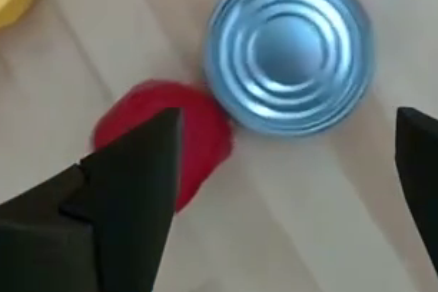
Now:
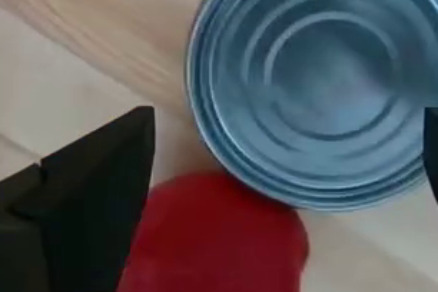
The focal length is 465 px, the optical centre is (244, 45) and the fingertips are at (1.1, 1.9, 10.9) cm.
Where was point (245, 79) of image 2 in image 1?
[237, 42]
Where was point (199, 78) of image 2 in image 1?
[212, 32]
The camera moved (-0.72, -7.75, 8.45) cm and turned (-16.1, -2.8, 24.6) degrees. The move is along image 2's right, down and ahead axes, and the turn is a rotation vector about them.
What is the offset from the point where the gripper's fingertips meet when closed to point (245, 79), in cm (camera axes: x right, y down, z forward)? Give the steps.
Match in image 1: (237, 42)
Lens distortion: small
With the camera's turn undone = (237, 42) rotated by (16.1, 2.8, -24.6) degrees = (230, -90)
Disparity in y = -90 - 79 = -169 px
Pixels from centre = -90 - 45 = -135 px
Depth = (focal length · move down - pixels from centre · move ahead) / disparity = (465 · (-7.75) - (-135) · 8.45) / (-169) = (-3603.75 - (-1140.75)) / (-169) = -2463 / (-169) = 14.6 cm
Right of the camera = (x - centre x) · depth / focal length = (245 - 244) · 14.6 / 465 = 0.0 cm
Down from the camera = (y - centre y) · depth / focal length = (79 - 45) · 14.6 / 465 = 1.1 cm
From the fingertips = (right, down, depth) - fingertips = (0.0, 1.1, 14.6) - (1.1, 1.9, 10.9) = (-1.1, -0.8, 3.7) cm
Between the fingers? no
